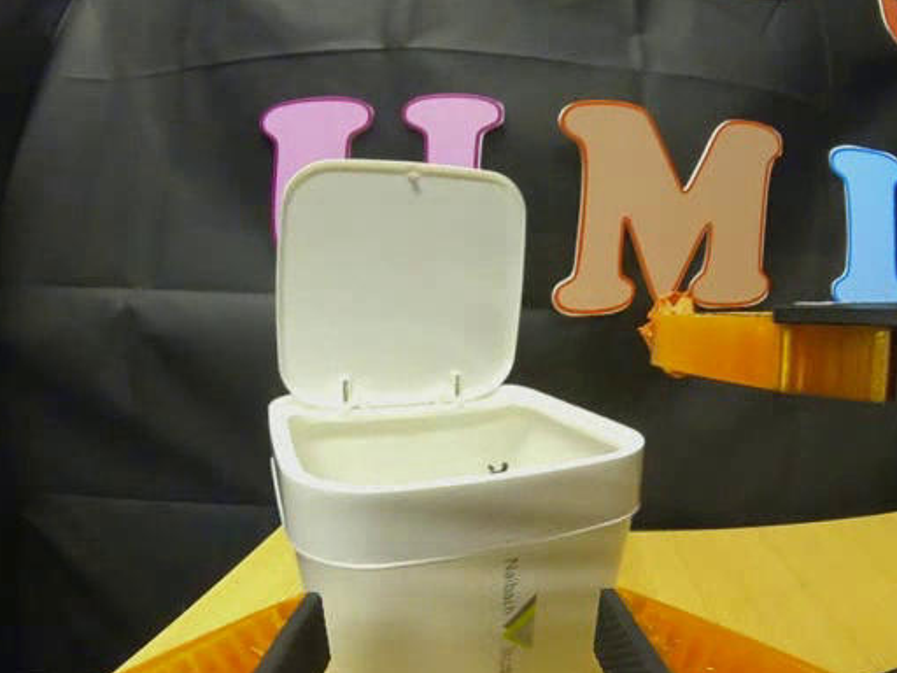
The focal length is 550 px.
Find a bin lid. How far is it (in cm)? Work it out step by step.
Pixel: (398, 228)
Endpoints: (275, 283), (522, 283)
Apparent size = 522 - 275 = 247 px
Physical size ≈ 18.7 cm
Distance from the camera = focal length × physical size / apparent size = 550 × 18.7 / 247 = 41.6 cm
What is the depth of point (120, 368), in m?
0.659
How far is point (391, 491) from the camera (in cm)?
22.0
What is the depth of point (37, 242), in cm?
62.0
